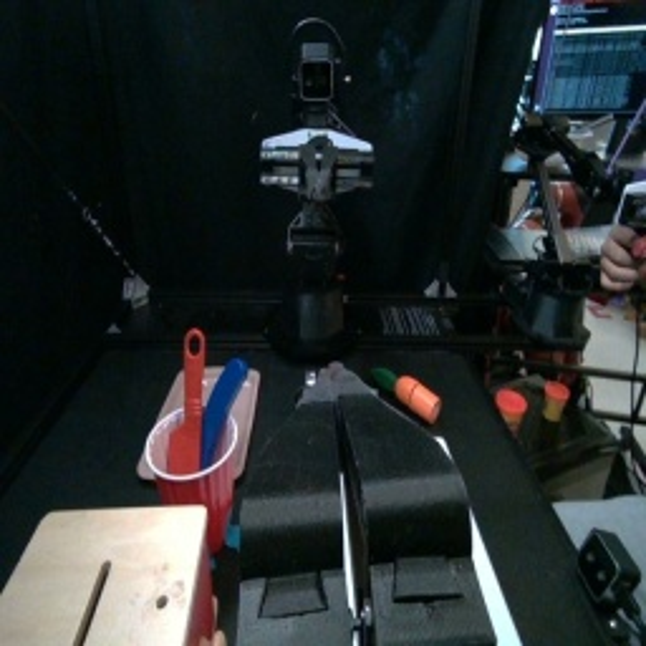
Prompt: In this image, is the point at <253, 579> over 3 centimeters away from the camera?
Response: yes

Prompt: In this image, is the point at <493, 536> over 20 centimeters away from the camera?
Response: no

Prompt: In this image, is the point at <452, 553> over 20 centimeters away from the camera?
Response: no

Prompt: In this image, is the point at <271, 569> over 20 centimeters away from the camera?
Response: no

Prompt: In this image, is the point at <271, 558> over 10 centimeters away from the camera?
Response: no

